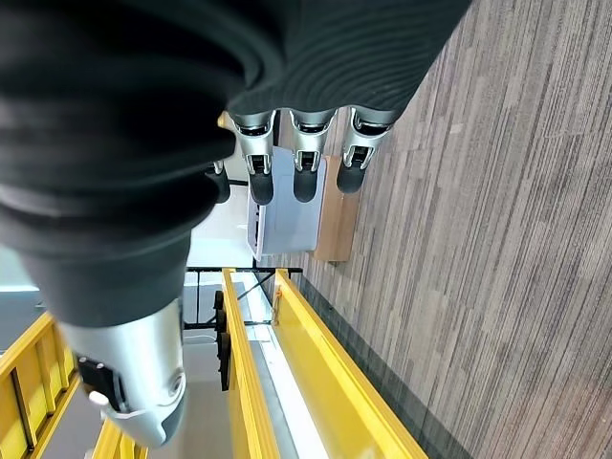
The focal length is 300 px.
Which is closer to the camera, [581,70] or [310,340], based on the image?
[581,70]

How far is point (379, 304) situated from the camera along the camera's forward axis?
1054 millimetres

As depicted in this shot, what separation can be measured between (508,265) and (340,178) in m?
0.63

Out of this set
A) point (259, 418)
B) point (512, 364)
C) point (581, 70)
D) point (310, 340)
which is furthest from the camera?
point (310, 340)

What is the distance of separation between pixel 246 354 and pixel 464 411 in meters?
0.62

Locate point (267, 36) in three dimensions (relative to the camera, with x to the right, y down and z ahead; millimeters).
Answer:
(-4, -38, 55)

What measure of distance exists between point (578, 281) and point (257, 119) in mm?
653

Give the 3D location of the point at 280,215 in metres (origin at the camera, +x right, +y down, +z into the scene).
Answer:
(-0.040, -0.104, 1.094)

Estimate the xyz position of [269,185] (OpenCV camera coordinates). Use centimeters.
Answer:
(-1.4, -3.6, 18.3)

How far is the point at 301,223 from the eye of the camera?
3.699ft

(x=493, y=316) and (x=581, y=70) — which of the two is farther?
(x=493, y=316)

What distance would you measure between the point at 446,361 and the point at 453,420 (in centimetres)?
14.2

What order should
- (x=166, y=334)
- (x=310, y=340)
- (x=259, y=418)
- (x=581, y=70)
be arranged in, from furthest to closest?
(x=310, y=340)
(x=259, y=418)
(x=581, y=70)
(x=166, y=334)

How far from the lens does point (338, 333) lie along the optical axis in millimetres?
1334

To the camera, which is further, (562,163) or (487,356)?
(487,356)

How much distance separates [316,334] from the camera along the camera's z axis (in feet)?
3.85

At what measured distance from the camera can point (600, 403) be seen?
48.4 cm

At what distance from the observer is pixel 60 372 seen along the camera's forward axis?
3.666 feet

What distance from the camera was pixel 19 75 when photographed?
39 mm

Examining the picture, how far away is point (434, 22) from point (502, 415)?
2.724 ft

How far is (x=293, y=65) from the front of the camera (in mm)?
68

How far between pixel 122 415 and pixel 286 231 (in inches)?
41.23

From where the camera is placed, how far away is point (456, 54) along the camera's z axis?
74.2 cm
